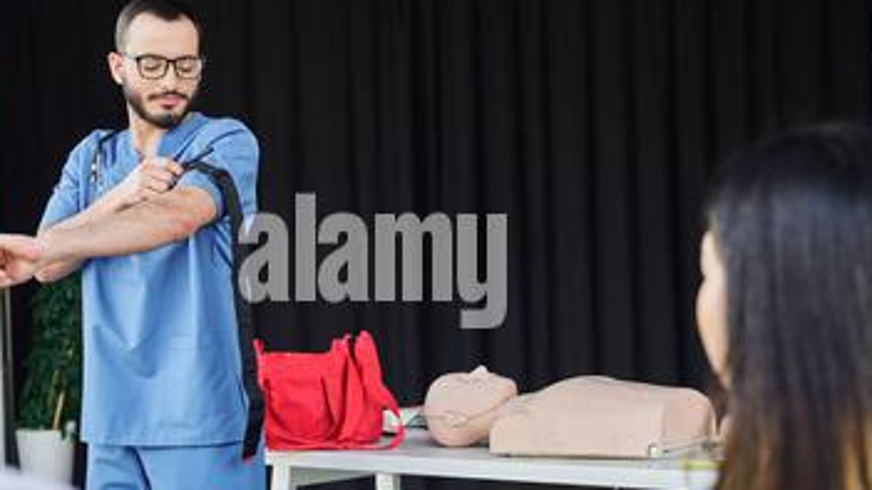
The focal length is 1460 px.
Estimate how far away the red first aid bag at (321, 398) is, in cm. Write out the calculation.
Edge pixels: (264, 423), (404, 423)
Actual span ≈ 27.8 cm
Apparent span = 404 - 264 = 140 px
Distance from the camera = focal length * actual span / apparent span = 1460 * 27.8 / 140 = 289.9 cm
